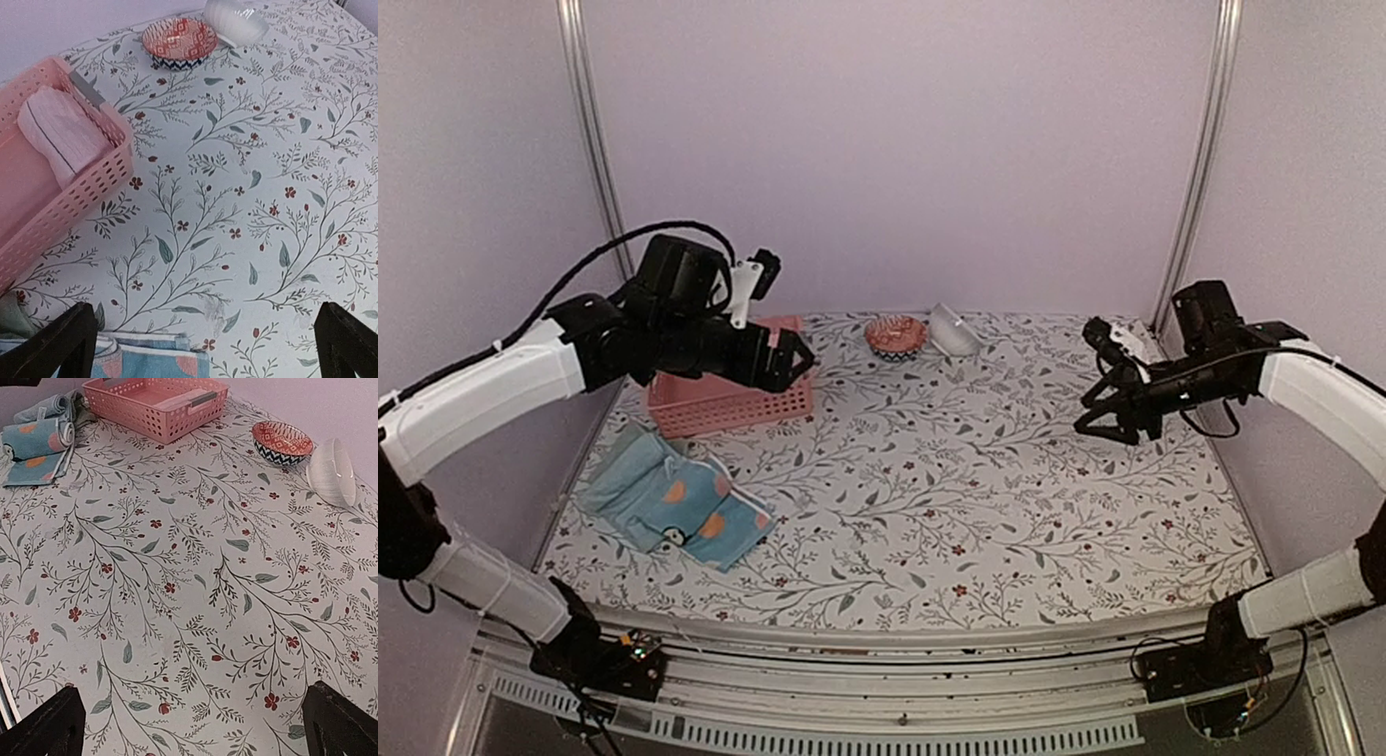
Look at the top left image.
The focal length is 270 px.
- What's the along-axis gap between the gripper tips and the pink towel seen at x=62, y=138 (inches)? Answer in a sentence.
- The forward distance from the fingertips along the gripper's axis to the pink towel seen at x=62, y=138 is 8.1 in.
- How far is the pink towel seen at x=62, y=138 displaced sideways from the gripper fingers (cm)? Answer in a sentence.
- Measured left/right from the fingertips, the pink towel seen at x=62, y=138 sits 16.2 cm to the left.
